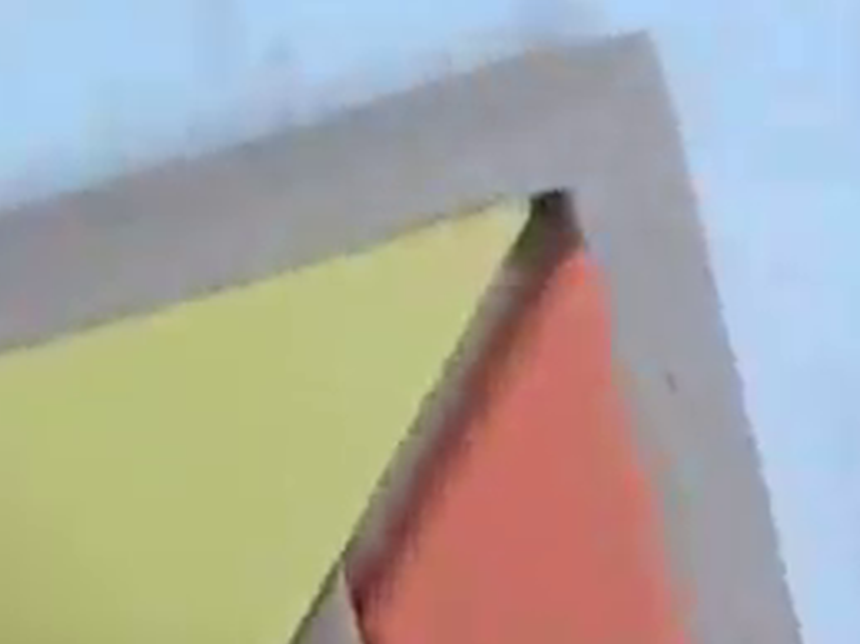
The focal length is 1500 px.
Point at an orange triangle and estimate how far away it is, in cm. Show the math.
Location: (526, 612)
Endpoints: (369, 579), (656, 508)
Span in the image = √((656 - 369)² + (579 - 508)²) = 296 px
Actual span ≈ 2.4 cm
Distance from the camera = focal length × actual span / span in the image = 1500 × 2.4 / 296 = 12.2 cm
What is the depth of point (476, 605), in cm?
12.0
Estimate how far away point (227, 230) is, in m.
0.117
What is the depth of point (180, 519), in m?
0.118
